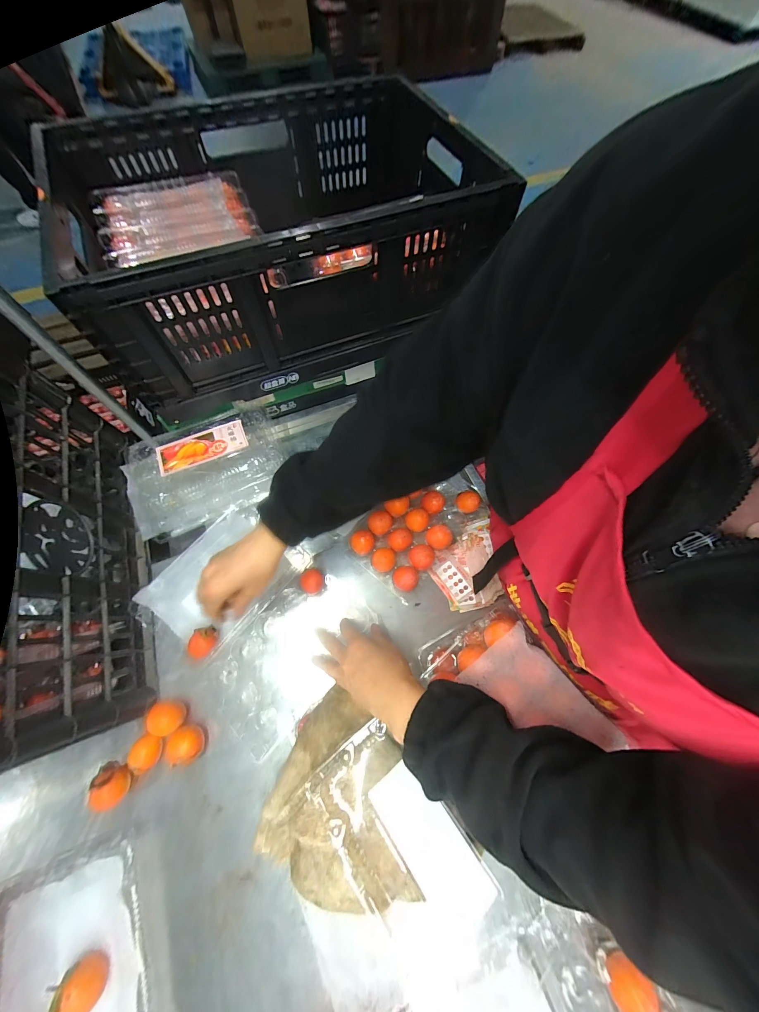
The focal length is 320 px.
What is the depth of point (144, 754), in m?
0.422
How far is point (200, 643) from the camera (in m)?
0.463
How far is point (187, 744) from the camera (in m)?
0.426
